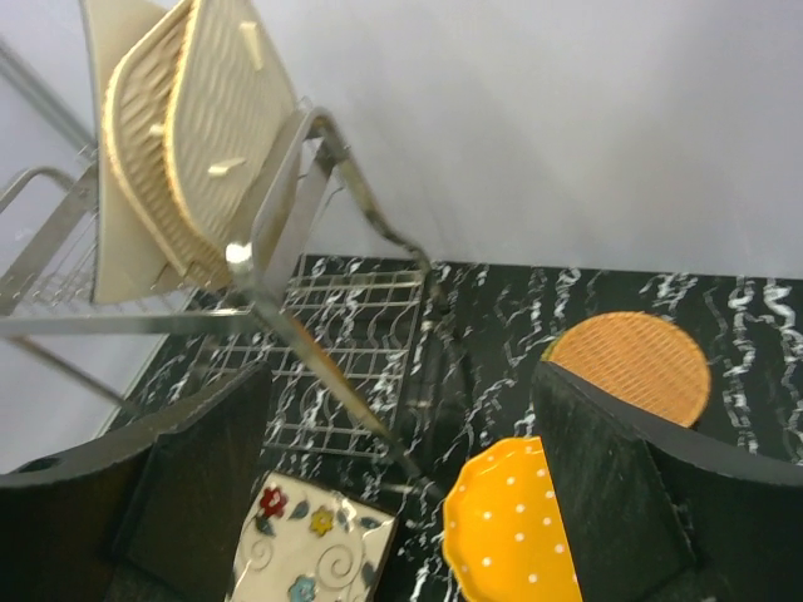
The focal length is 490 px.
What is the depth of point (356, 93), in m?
0.600
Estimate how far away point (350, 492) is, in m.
0.646
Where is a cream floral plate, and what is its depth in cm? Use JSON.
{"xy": [314, 544], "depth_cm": 59.9}
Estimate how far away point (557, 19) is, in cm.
45.5
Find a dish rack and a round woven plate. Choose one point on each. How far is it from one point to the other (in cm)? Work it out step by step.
Dish rack: pixel (358, 320), depth ≈ 81.8 cm
Round woven plate: pixel (636, 356), depth ≈ 59.7 cm
Offset in the image plane ≈ 36.3 cm
Depth offset = 81.8 - 59.7 = 22.1 cm
Straight-line distance = √(offset in the image plane² + depth offset²) = √(36.3² + 22.1²) = 42.5 cm
